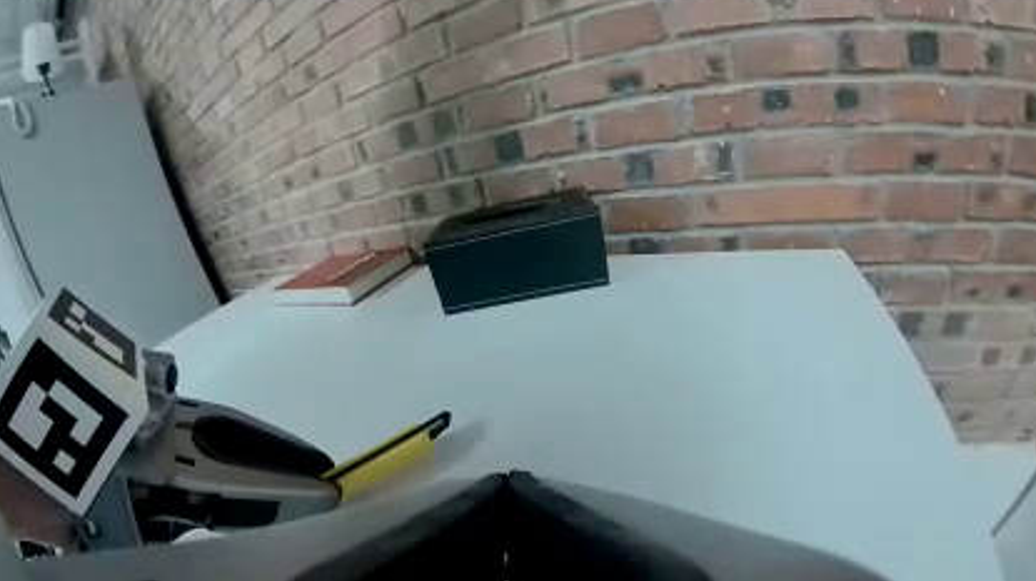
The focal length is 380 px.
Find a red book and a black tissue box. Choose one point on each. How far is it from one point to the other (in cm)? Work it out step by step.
Red book: pixel (340, 280), depth: about 59.1 cm
Black tissue box: pixel (527, 248), depth: about 40.7 cm
Gap across the image: about 30.4 cm
Depth gap = 59.1 - 40.7 = 18.4 cm
Distance = sqrt(gap across the image^2 + depth gap^2) = sqrt(30.4^2 + 18.4^2) = 35.5 cm
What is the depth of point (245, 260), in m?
0.978
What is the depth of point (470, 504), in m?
0.091
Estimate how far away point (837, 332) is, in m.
0.252
